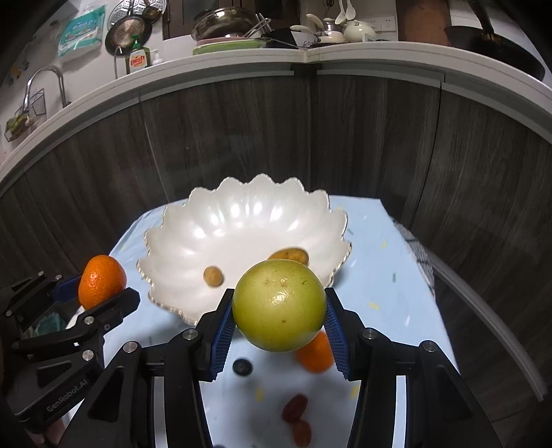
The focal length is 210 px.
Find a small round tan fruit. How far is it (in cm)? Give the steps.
Position in the image: (213, 276)
Endpoints: (209, 266), (217, 287)
Size in the image = sqrt((217 - 209)^2 + (287 - 266)^2) = 22 px
Real size: about 2.9 cm
Distance from the camera = focal length * real size / size in the image = 210 * 2.9 / 22 = 27.7 cm
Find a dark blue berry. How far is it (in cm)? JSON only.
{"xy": [242, 366], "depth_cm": 18.9}
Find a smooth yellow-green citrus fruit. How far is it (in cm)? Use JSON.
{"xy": [278, 305], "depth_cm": 8.3}
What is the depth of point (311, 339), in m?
0.092
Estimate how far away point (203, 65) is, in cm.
33.1
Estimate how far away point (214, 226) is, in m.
0.358
